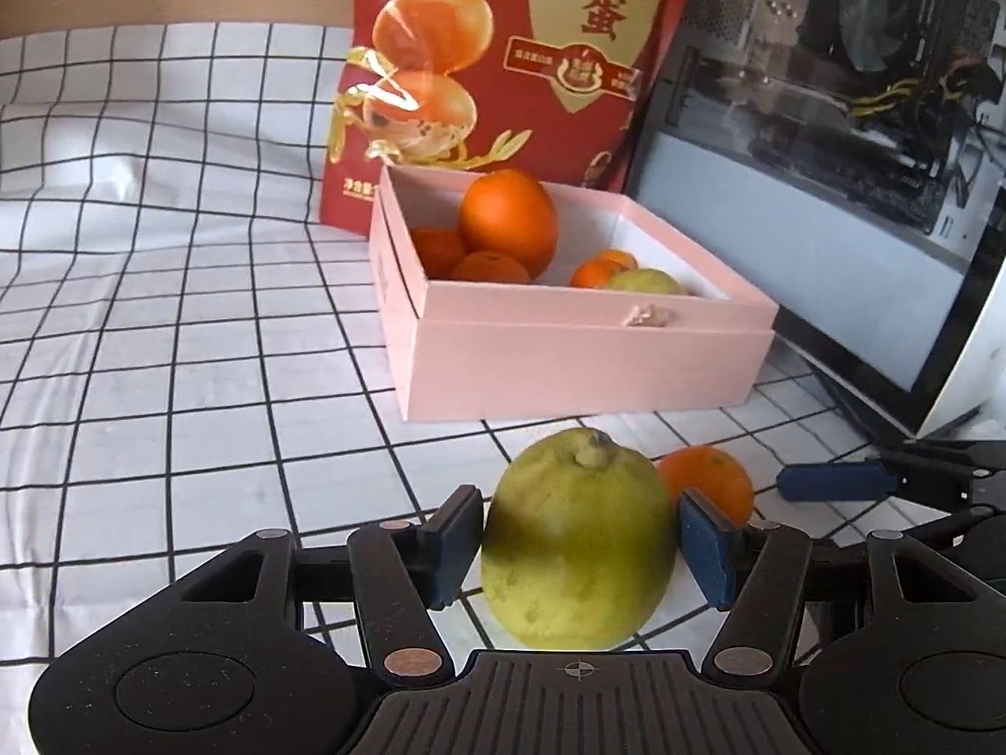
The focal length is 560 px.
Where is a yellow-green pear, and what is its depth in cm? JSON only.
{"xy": [579, 544], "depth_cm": 11.9}
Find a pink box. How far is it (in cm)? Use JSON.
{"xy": [583, 357], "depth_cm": 25.6}
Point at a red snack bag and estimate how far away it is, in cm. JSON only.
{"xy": [522, 34], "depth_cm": 35.7}
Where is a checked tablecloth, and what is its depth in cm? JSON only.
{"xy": [164, 318], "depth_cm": 24.8}
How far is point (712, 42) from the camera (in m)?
0.455
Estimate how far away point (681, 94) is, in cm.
50.4
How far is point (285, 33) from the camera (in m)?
0.351
